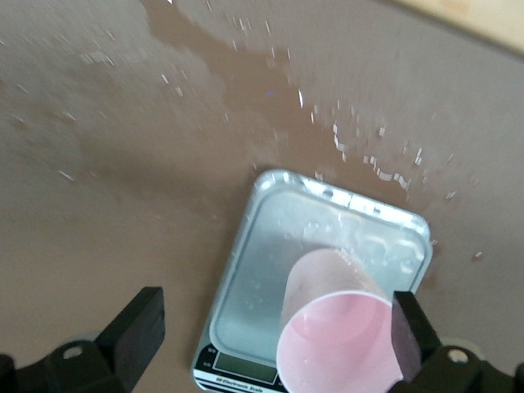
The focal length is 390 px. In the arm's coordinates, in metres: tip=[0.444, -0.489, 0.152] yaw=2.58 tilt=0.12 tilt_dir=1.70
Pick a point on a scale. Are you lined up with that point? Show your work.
Scale: pixel (298, 215)
Where the gripper would land: (276, 222)
Error right in the image: about 0.016 m
Error up in the image: about 0.005 m
Image right, in the arm's axes = (cos(yaw), sin(yaw)) = (cos(2.58), sin(2.58)) = (-0.846, 0.533)
Image up, in the arm's axes = (-sin(yaw), cos(yaw)) = (-0.533, -0.846)
Move = error right * image right + error up * image up = 0.016 * (-0.846, 0.533) + 0.005 * (-0.533, -0.846) = (-0.016, 0.004) m
New position = tip + move = (0.444, -0.489) + (-0.016, 0.004) = (0.428, -0.485) m
Length of the move = sqrt((-0.016)^2 + 0.004^2) = 0.016 m
Lined up (within 0.02 m)? 0.016 < 0.02, so yes
